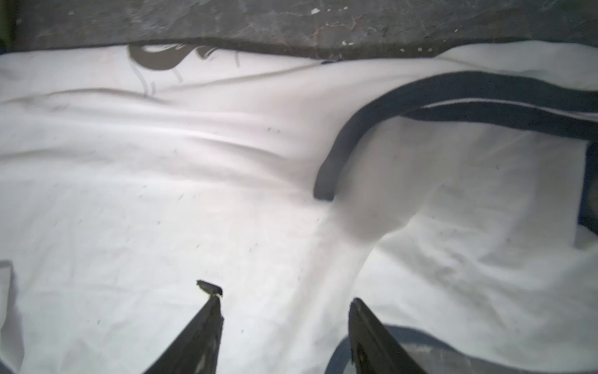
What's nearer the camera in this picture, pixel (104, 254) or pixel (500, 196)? Pixel (500, 196)
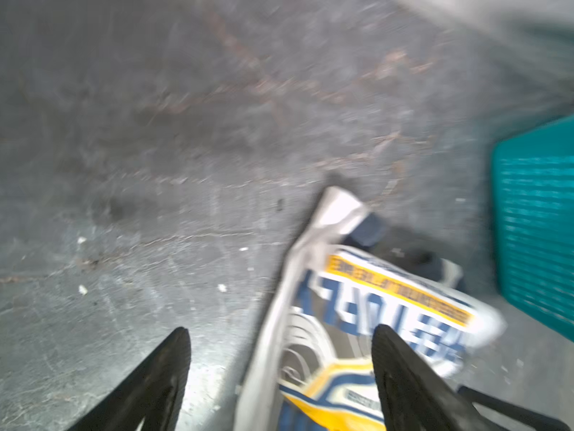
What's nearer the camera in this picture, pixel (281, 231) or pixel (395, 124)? Pixel (281, 231)
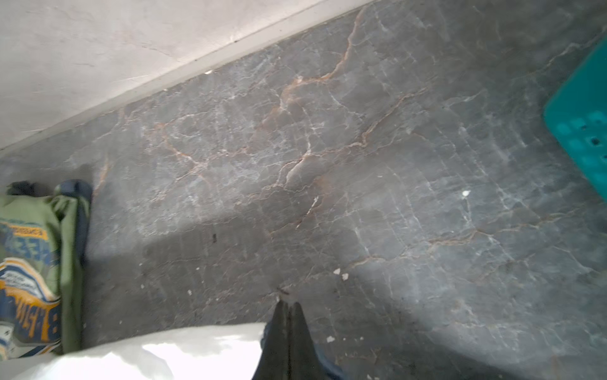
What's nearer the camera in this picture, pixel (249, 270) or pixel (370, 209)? Pixel (370, 209)
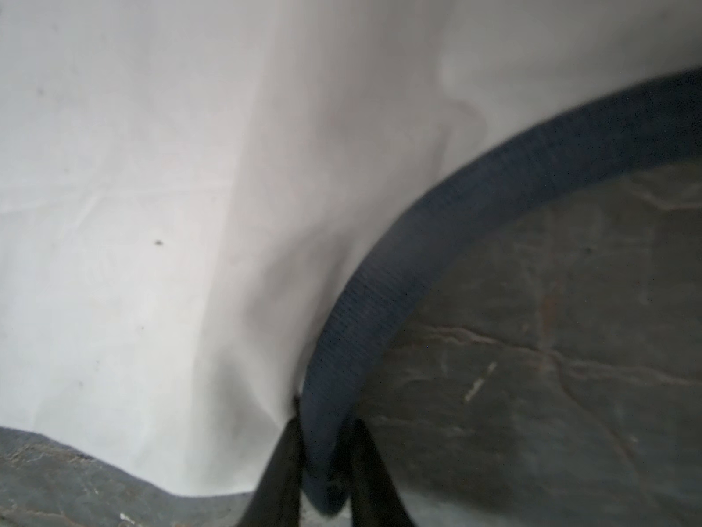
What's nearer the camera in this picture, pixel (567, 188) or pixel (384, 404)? Pixel (567, 188)
